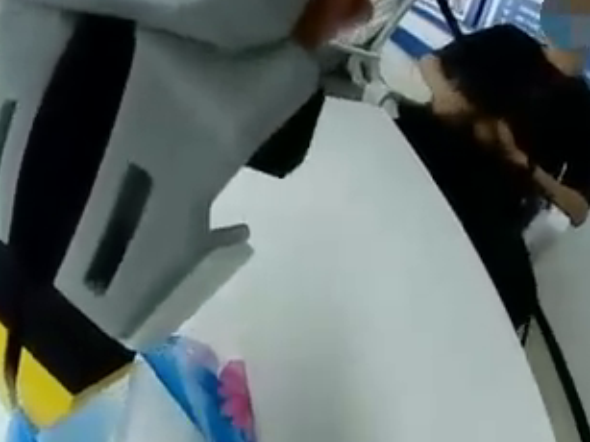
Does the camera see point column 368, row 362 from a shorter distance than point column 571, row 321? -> Yes
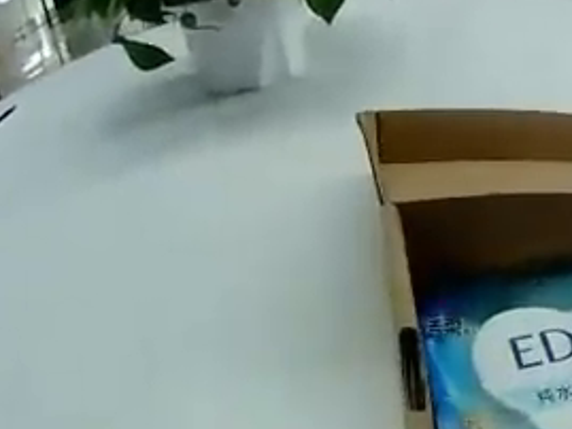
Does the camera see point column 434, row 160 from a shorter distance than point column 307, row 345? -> No
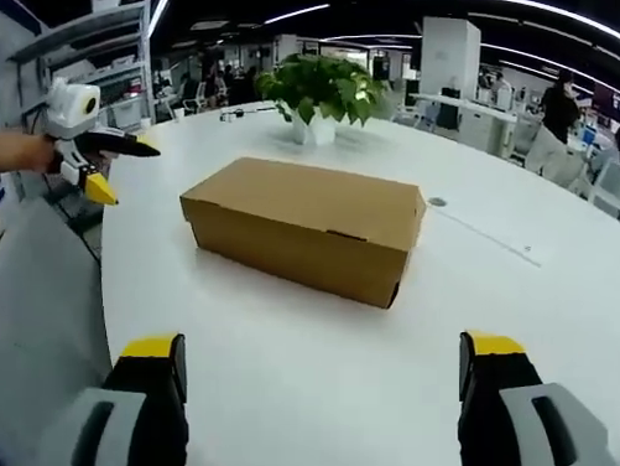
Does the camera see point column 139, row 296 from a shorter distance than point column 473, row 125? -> Yes
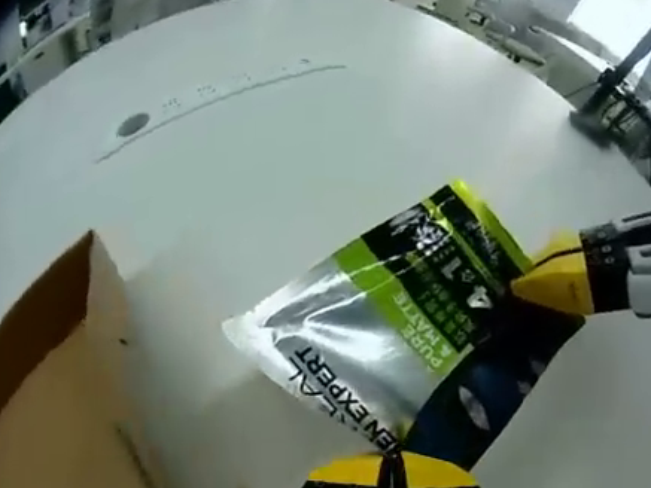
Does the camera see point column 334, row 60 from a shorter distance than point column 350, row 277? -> No
